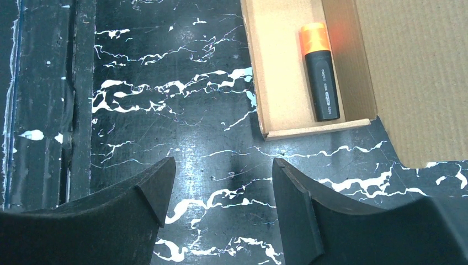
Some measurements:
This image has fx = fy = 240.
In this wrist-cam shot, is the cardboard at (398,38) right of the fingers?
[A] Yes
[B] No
[A] Yes
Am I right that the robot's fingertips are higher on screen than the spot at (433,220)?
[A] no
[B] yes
[B] yes
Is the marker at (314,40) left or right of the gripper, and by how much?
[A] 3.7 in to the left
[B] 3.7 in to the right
[B] 3.7 in to the right
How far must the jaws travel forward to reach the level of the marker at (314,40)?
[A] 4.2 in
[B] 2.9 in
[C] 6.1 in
[C] 6.1 in
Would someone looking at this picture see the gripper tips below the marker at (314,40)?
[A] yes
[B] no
[A] yes
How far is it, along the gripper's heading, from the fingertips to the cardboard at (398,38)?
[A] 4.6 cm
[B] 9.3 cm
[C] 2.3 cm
[B] 9.3 cm
